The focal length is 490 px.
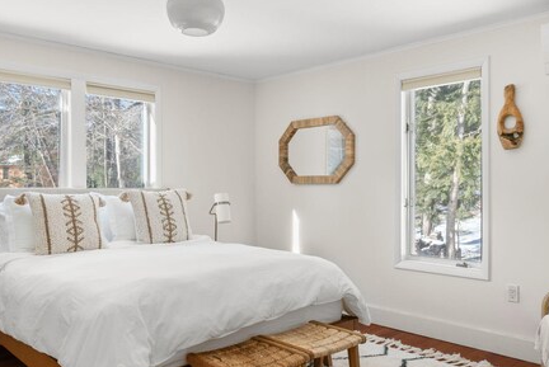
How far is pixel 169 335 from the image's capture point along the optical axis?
2.19m

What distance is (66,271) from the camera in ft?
8.57

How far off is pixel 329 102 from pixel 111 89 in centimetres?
203

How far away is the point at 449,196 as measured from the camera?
4054mm

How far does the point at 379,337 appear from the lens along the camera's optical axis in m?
3.94

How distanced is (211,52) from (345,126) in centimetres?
138

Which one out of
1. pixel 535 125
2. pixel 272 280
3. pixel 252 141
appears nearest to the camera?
pixel 272 280

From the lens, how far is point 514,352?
349 centimetres

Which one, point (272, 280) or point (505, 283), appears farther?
point (505, 283)

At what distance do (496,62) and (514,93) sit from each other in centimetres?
28

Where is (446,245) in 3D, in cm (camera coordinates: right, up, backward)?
(141, -52, -407)

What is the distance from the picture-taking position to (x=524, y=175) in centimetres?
350

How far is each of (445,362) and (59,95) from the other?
3.65 meters

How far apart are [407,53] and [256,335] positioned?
2773 millimetres

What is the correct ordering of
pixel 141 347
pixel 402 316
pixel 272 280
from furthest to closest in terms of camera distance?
pixel 402 316, pixel 272 280, pixel 141 347

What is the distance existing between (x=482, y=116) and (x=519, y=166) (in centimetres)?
47

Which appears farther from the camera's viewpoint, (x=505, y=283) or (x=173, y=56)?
(x=173, y=56)

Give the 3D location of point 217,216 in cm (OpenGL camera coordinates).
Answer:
(-52, -31, -450)

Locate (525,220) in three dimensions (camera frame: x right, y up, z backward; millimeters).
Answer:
(1757, -261, -3493)

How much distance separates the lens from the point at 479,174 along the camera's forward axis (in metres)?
3.85

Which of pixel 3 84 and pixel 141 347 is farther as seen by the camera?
pixel 3 84

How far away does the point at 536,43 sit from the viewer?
11.4 ft

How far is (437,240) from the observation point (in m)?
4.13
